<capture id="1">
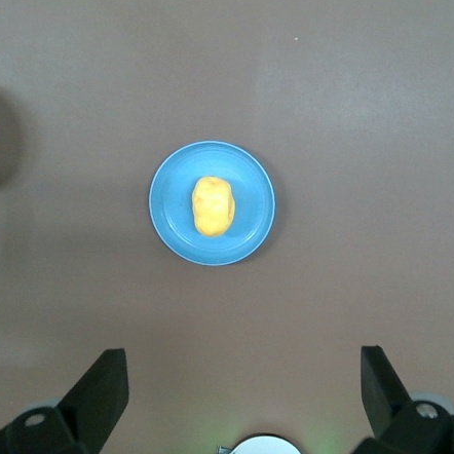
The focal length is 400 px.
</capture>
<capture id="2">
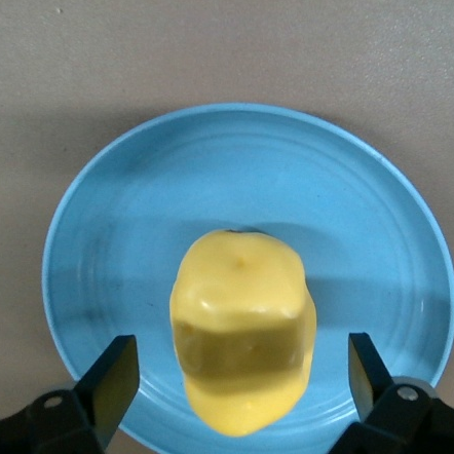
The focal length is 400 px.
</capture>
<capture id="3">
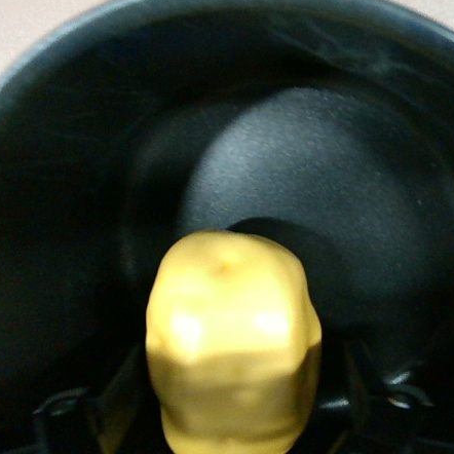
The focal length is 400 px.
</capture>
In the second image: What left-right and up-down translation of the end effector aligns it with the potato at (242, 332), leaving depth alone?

left: 0.0 cm, up: 1.1 cm

